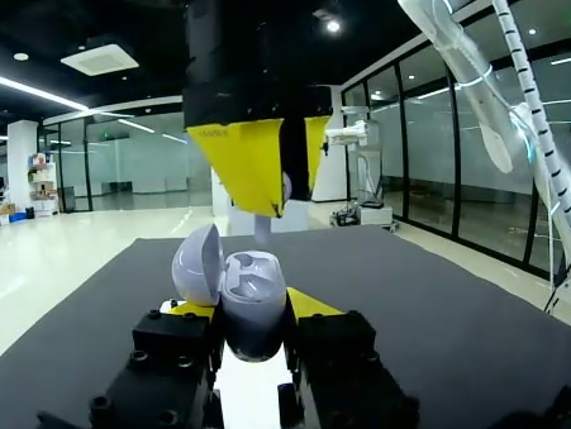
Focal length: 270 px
<question>How far from the camera would you say the point at [129, 344] is, in m?</question>
<answer>roughly 0.24 meters</answer>
<question>Check whether the distance from the camera to the point at [79, 132] exceeds 2.4 meters.</question>
<answer>yes</answer>
<question>Estimate depth: the point at [414, 260]. [m]</question>
<answer>roughly 0.48 meters</answer>
<question>I need to know which is nearer the camera, the point at [233, 160] or the point at [464, 129].</question>
<answer>the point at [233, 160]</answer>
